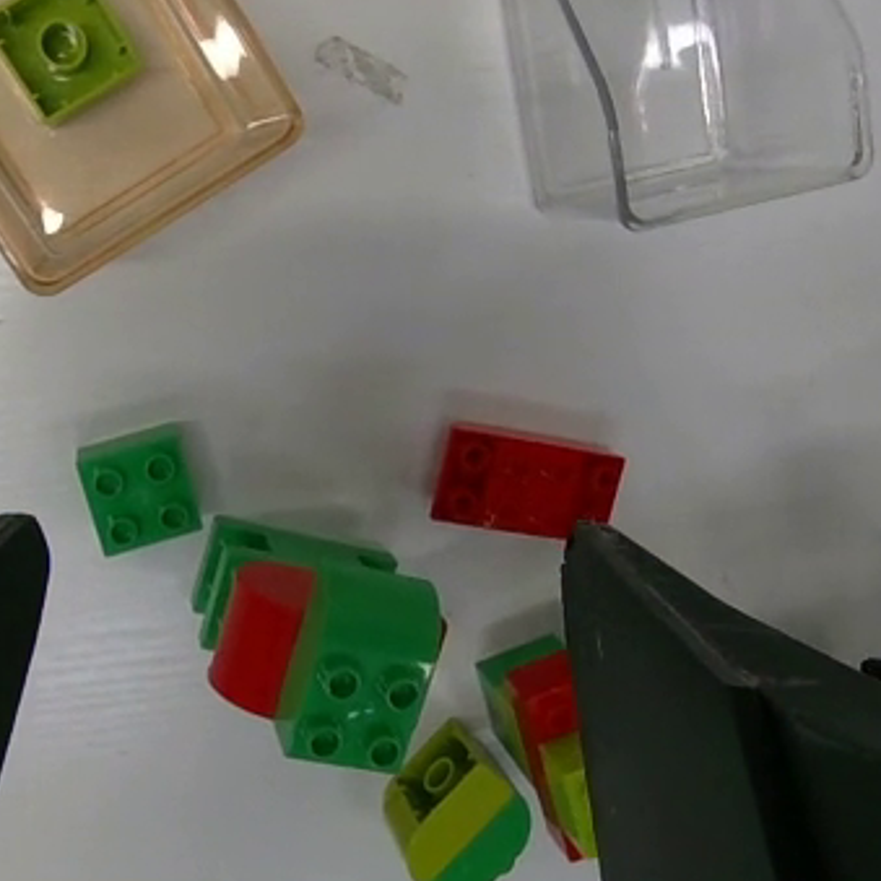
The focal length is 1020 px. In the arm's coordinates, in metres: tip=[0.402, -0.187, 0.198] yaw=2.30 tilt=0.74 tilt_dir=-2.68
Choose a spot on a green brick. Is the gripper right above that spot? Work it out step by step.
Green brick: at (139, 487)
Going straight down, the gripper lands at: (176, 385)
Gap right in the image ≈ -0.014 m
Gap up in the image ≈ -0.029 m
Image right, in the arm's axes = (cos(yaw), sin(yaw)) = (cos(2.30), sin(2.30)) = (-0.666, 0.746)
Image up, in the arm's axes = (-sin(yaw), cos(yaw)) = (-0.746, -0.666)
Move = gap right × image right + gap up × image up = -0.014 × (-0.666, 0.746) + (-0.029) × (-0.746, -0.666) = (0.031, 0.009) m
Goal = tip + move = (0.402, -0.187) + (0.031, 0.009) = (0.433, -0.178) m
Length of the move = √(0.031² + 0.009²) = 0.032 m
Lined up (within 0.02 m)? 0.032 ≥ 0.02, so no
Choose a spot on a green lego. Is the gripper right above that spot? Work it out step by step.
Green lego: at (63, 42)
Going straight down, the gripper lands at: (176, 385)
Gap right in the image ≈ -0.032 m
Gap up in the image ≈ 0.099 m
Image right, in the arm's axes = (cos(yaw), sin(yaw)) = (cos(2.30), sin(2.30)) = (-0.666, 0.746)
Image up, in the arm's axes = (-sin(yaw), cos(yaw)) = (-0.746, -0.666)
Move = gap right × image right + gap up × image up = -0.032 × (-0.666, 0.746) + 0.099 × (-0.746, -0.666) = (-0.053, -0.090) m
Goal = tip + move = (0.402, -0.187) + (-0.053, -0.090) = (0.349, -0.277) m
Length of the move = √((-0.053)² + (-0.090)²) = 0.104 m
Lined up (within 0.02 m)? 0.104 ≥ 0.02, so no
